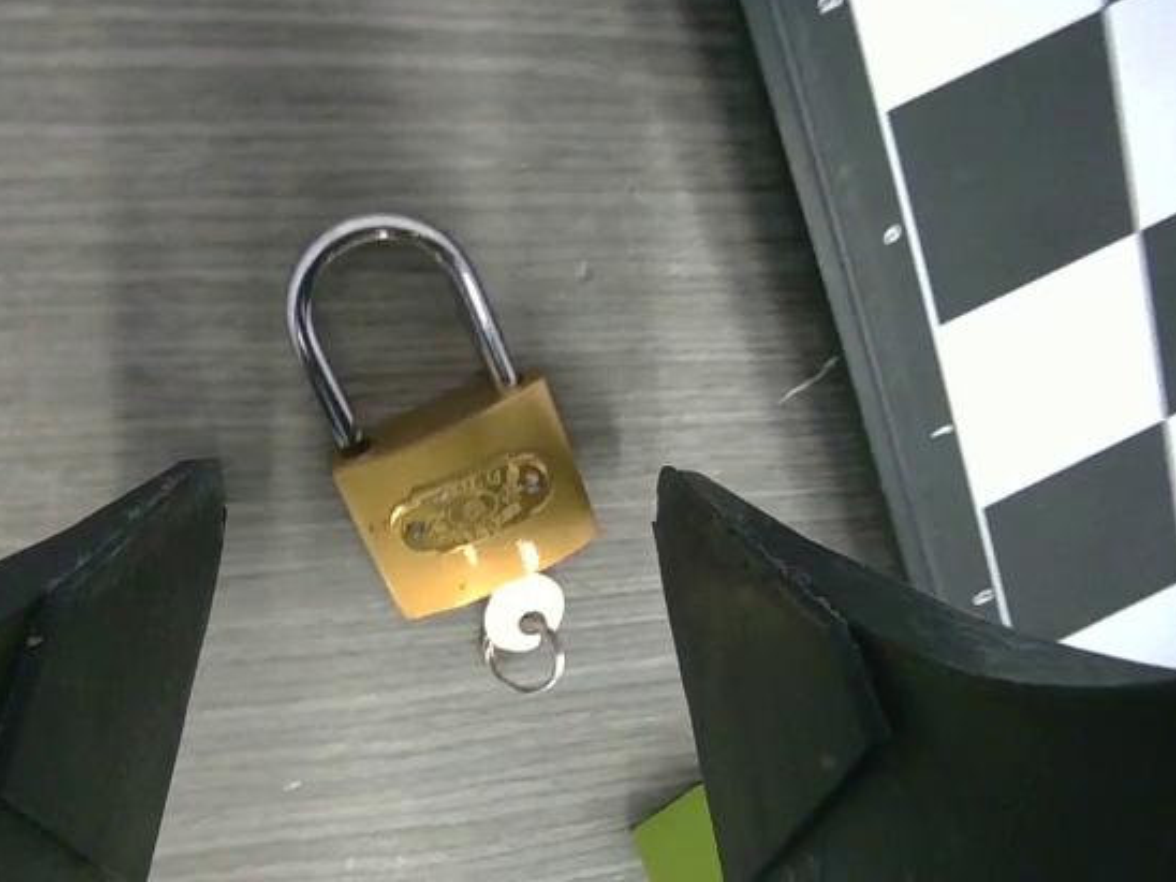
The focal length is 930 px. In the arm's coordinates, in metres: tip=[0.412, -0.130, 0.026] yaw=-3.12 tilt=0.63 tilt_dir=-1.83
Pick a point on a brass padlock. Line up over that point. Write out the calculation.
Brass padlock: pixel (456, 475)
Where the gripper would land: (432, 483)
Gap right in the picture ≈ 0.002 m
Gap up in the picture ≈ 0.002 m
Picture right, in the arm's axes = (cos(yaw), sin(yaw)) = (cos(-3.12), sin(-3.12)) = (-1.000, -0.022)
Picture up, in the arm's axes = (-sin(yaw), cos(yaw)) = (0.022, -1.000)
Move = gap right × picture right + gap up × picture up = 0.002 × (-1.000, -0.022) + 0.002 × (0.022, -1.000) = (-0.002, -0.002) m
Goal = tip + move = (0.412, -0.130) + (-0.002, -0.002) = (0.410, -0.132) m
Length of the move = √((-0.002)² + (-0.002)²) = 0.003 m
Lined up to begin with (within 0.02 m)? 0.003 < 0.02, so yes
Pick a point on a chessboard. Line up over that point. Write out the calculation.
Chessboard: pixel (1056, 24)
Where the gripper would land: (432, 483)
Gap right in the picture ≈ 0.088 m
Gap up in the picture ≈ 0.070 m
Picture right, in the arm's axes = (cos(yaw), sin(yaw)) = (cos(-3.12), sin(-3.12)) = (-1.000, -0.022)
Picture up, in the arm's axes = (-sin(yaw), cos(yaw)) = (0.022, -1.000)
Move = gap right × picture right + gap up × picture up = 0.088 × (-1.000, -0.022) + 0.070 × (0.022, -1.000) = (-0.086, -0.072) m
Goal = tip + move = (0.412, -0.130) + (-0.086, -0.072) = (0.326, -0.202) m
Length of the move = √((-0.086)² + (-0.072)²) = 0.112 m
Lined up to begin with (within 0.02 m)? 0.112 ≥ 0.02, so no
